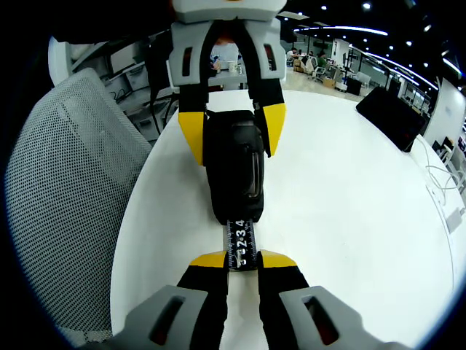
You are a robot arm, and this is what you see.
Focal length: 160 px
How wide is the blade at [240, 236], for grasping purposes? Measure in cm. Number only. 2.2
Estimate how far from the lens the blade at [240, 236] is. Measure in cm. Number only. 12.3
